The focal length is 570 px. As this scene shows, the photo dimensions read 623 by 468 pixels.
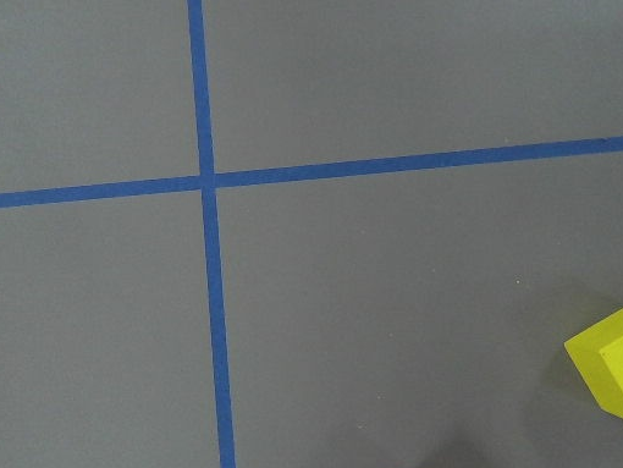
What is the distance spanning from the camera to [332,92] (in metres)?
0.39

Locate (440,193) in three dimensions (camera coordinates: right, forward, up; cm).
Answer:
(8.6, 38.2, 2.7)

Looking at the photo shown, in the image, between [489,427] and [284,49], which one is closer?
[489,427]

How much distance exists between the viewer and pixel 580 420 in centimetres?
36.8

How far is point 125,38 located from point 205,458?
29.2cm

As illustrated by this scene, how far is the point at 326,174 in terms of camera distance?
1.262 feet

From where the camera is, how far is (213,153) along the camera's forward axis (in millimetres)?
387

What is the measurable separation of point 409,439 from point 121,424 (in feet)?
0.62

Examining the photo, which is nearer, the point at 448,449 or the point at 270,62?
the point at 448,449

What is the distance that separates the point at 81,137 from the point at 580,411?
38.0cm

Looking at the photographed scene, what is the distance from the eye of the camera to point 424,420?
369 mm

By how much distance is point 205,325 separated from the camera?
0.38 meters

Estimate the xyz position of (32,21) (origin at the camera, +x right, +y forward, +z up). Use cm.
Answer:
(-19.7, 39.8, 15.0)

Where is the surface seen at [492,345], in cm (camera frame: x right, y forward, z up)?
(11.9, 37.3, -7.3)

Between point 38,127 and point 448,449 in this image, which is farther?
point 38,127

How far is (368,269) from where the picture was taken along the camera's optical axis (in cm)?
37.8

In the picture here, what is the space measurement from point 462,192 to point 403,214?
4.2cm

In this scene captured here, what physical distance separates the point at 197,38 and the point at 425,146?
0.17m

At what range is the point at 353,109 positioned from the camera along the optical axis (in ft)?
1.27

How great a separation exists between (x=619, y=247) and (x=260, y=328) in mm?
243

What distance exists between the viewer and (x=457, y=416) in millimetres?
369
